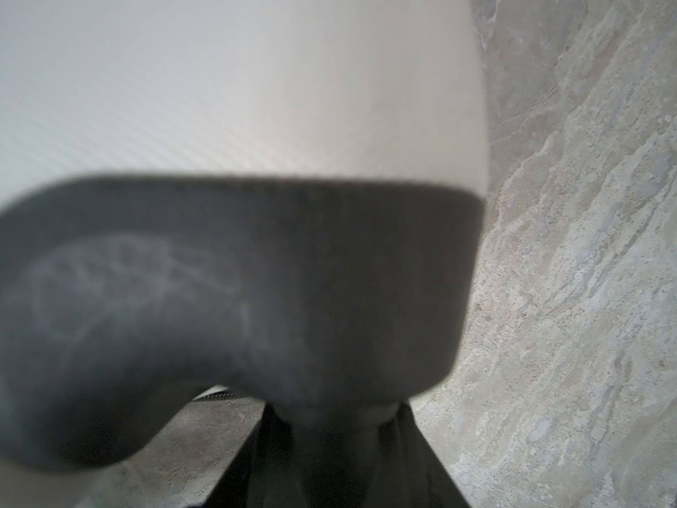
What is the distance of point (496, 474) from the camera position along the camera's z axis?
258 mm

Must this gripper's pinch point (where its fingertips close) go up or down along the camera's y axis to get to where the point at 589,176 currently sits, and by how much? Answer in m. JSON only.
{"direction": "up", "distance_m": 0.120}

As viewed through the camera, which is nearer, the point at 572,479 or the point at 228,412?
the point at 228,412

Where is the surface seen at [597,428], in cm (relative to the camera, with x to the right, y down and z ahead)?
(24.3, 15.3, 26.7)

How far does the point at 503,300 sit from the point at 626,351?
0.129 m

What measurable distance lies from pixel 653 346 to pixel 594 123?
19.8 centimetres

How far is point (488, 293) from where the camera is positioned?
25.8 cm

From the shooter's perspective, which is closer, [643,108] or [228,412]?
[228,412]

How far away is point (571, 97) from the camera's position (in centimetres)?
26.5

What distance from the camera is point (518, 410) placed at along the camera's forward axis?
26.0cm

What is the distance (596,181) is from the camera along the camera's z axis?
0.267 meters

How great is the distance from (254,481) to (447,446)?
0.843 ft

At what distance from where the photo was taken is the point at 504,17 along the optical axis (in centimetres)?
26.0

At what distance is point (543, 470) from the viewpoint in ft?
0.860

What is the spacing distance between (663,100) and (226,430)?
468mm

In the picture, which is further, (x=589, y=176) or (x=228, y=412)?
(x=589, y=176)

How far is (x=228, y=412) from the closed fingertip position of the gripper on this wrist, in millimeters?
185

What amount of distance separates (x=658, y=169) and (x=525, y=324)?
0.175 meters

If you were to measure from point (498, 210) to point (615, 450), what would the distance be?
24.2 cm

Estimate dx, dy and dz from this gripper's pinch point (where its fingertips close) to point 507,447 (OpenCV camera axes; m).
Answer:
(0.162, 0.111, 0.169)

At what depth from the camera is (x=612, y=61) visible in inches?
10.56

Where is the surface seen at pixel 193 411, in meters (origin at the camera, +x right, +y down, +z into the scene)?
(-0.125, 0.127, 0.233)

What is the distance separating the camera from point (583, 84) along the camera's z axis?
10.47 inches

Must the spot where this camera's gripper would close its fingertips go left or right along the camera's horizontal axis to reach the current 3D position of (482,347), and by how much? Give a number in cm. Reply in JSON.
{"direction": "right", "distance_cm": 13.4}

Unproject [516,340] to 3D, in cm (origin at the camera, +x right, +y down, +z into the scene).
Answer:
(16.0, 7.4, 26.0)
